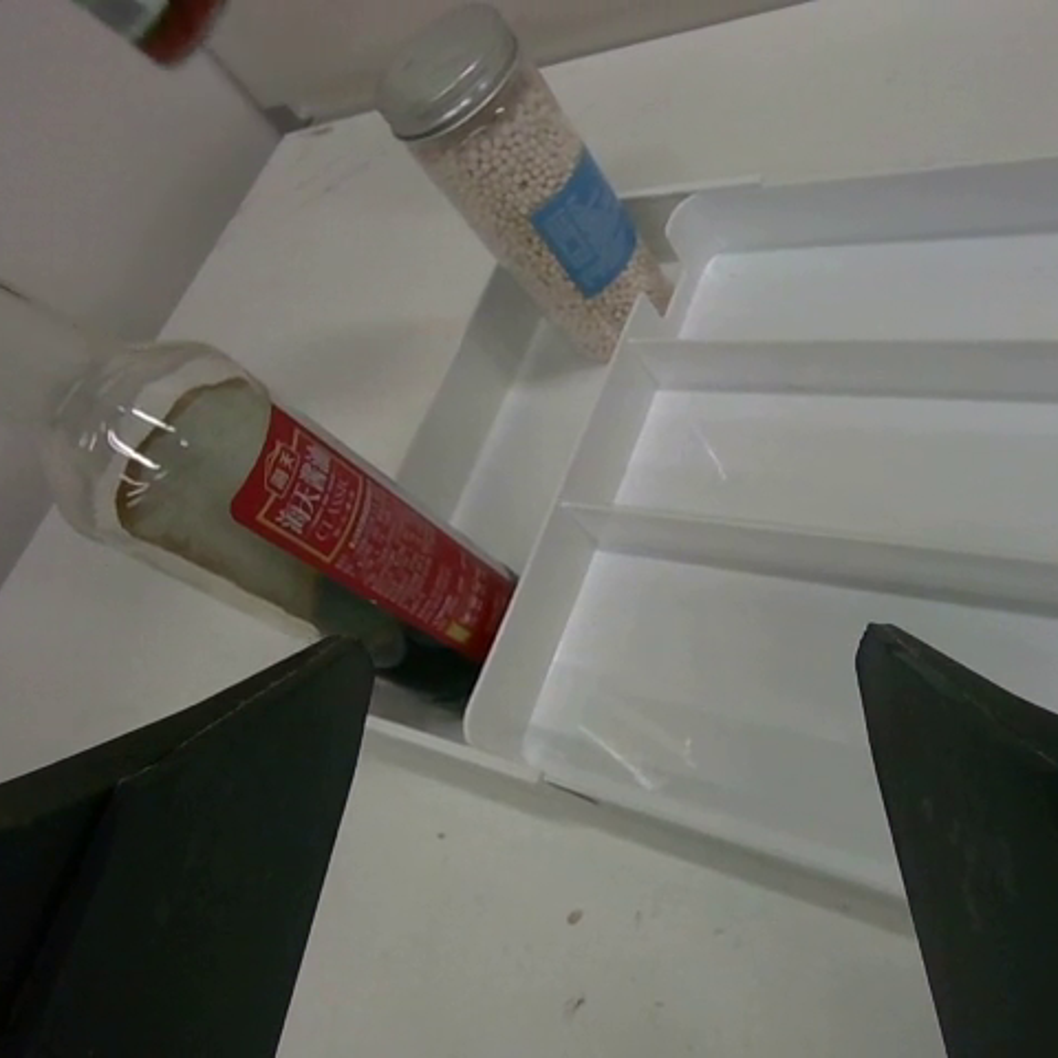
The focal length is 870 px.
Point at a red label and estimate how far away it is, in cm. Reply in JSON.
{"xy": [307, 497], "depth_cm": 25.5}
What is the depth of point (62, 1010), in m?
0.071
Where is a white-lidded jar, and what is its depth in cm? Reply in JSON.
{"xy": [463, 98], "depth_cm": 30.6}
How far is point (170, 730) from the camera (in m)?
0.099
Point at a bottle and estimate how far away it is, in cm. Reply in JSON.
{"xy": [175, 461], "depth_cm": 22.7}
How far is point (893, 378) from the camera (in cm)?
33.5
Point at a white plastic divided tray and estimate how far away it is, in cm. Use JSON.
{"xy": [1012, 413], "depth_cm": 31.3}
